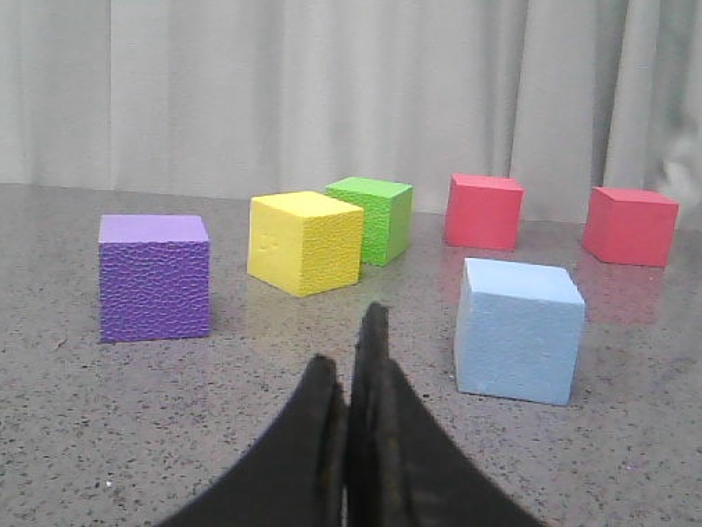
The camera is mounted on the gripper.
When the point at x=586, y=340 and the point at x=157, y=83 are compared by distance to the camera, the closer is the point at x=586, y=340.
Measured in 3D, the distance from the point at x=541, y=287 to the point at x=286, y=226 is 193 mm.
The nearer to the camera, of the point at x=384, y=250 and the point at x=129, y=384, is the point at x=129, y=384.
